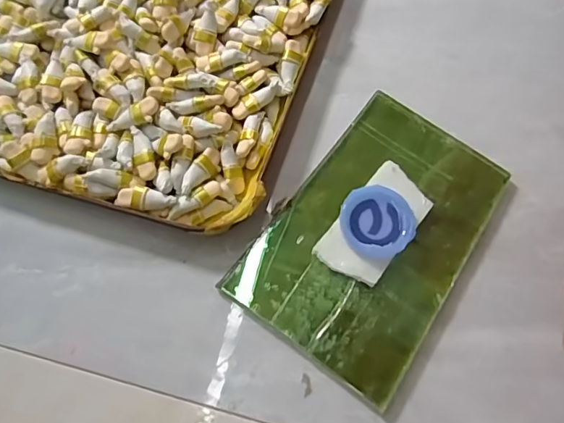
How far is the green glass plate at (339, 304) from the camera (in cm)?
17.7
